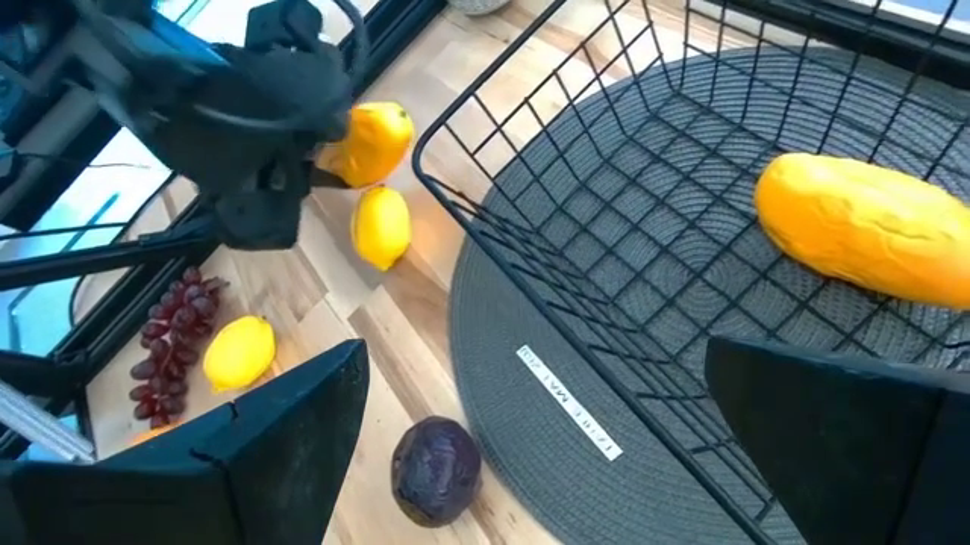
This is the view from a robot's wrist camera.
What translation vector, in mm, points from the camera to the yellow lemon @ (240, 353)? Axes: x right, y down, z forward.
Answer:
(-224, 70, 430)
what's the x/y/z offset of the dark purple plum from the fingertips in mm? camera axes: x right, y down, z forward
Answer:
(-47, 98, 193)
